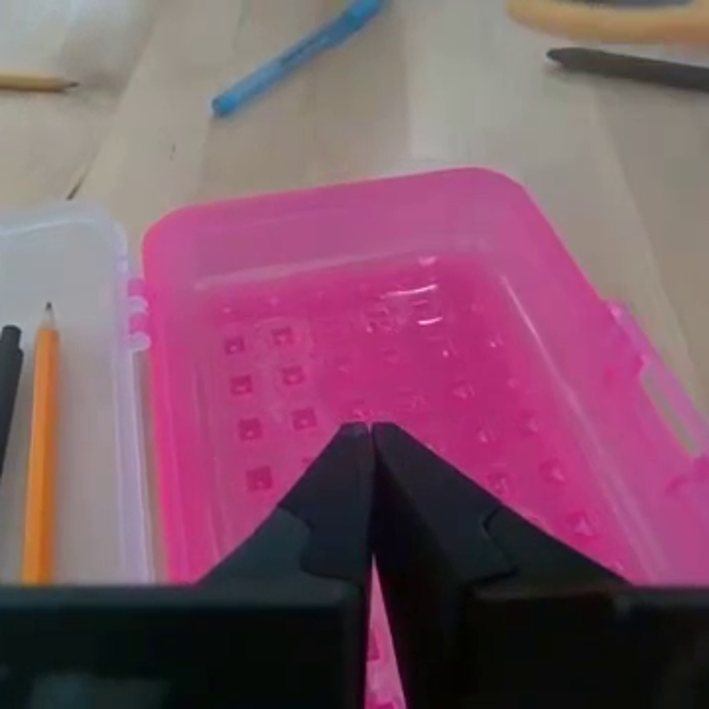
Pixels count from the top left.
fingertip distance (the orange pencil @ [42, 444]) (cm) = 12
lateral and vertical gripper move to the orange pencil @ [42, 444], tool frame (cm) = 9 left; 4 down
